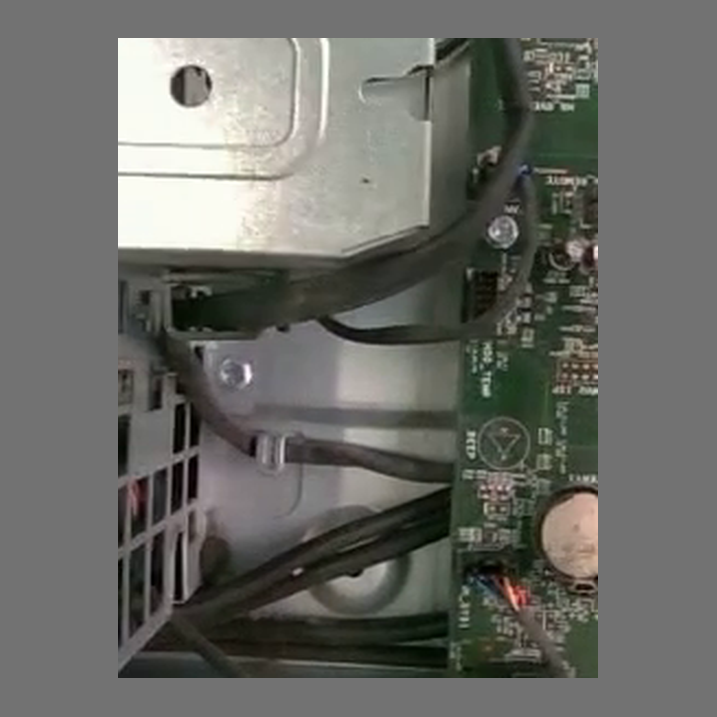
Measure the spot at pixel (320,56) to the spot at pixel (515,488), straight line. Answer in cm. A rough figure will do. about 12 cm
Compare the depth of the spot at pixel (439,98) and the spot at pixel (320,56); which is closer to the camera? the spot at pixel (320,56)
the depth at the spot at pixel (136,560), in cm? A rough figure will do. about 17 cm
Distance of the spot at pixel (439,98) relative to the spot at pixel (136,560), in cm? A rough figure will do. about 13 cm
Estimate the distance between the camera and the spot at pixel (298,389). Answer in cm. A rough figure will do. about 22 cm
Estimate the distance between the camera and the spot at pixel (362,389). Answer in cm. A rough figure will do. about 22 cm
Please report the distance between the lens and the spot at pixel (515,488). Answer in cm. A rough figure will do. about 21 cm
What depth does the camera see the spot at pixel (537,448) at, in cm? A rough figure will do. about 21 cm
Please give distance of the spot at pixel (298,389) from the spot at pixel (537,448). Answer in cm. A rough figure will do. about 6 cm
